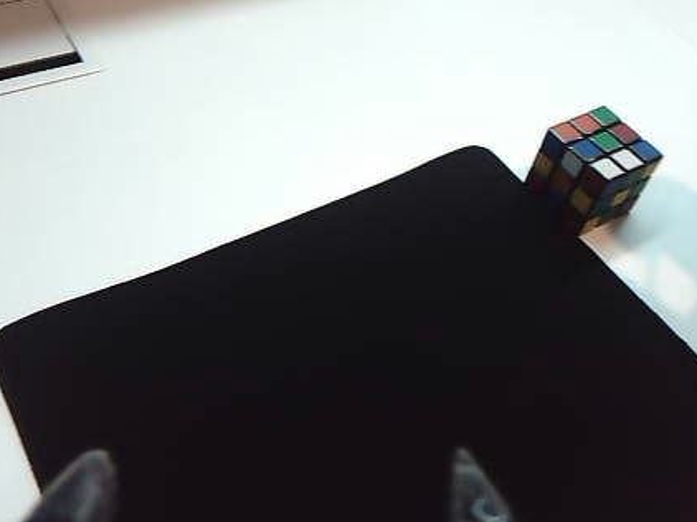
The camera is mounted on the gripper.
Should the end effector go left or right so it's aligned with the cube @ (592, 169)?
Answer: Right.
tcp to the cube @ (592, 169) along the approach axis, how far
Report lengths in metres. A rough figure will do.
Answer: 0.37 metres.
